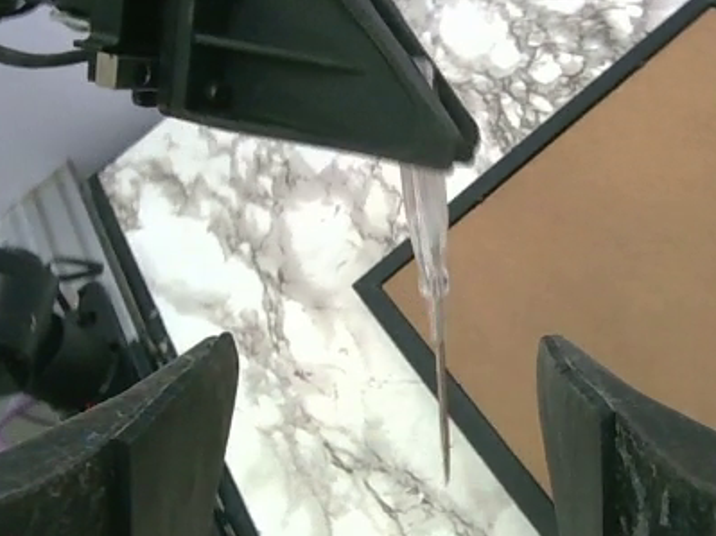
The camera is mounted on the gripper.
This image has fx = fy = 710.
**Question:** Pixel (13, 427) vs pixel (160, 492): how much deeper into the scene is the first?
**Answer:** About 49.2cm

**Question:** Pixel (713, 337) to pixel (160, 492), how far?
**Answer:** About 34.1cm

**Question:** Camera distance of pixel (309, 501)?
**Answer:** About 44.4cm

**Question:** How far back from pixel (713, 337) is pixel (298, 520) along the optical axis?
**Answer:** About 7.5cm

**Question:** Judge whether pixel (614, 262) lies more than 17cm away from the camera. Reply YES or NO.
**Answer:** YES

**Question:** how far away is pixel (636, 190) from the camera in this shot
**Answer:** About 43.2cm

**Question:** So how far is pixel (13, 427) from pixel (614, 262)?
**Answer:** About 49.1cm

